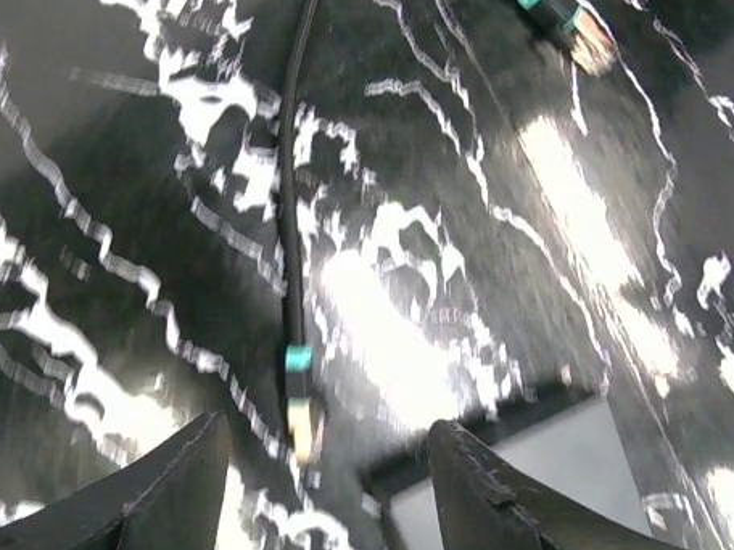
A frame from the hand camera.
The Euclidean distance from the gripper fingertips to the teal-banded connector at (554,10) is 19.6cm.
